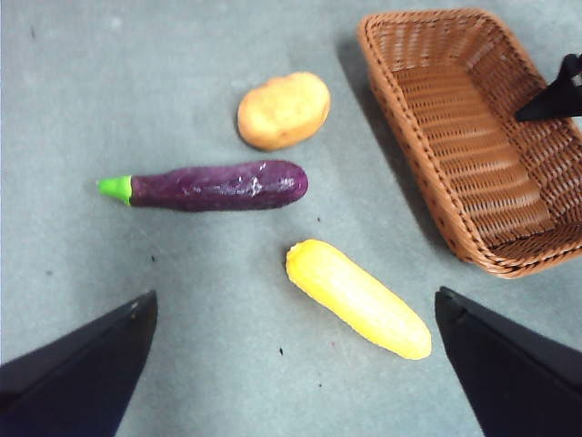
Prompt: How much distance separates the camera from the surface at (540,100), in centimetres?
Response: 43.3 cm.

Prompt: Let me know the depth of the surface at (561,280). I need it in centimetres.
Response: 42.0 cm.

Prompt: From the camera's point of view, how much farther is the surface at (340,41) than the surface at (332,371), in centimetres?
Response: 17.7 cm.

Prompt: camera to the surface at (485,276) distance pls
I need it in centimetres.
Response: 39.9 cm.

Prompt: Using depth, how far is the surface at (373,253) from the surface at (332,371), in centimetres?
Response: 11.2 cm.

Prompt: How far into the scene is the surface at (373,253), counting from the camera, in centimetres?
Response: 37.9 cm.

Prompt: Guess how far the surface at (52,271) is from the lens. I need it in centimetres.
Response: 30.9 cm.

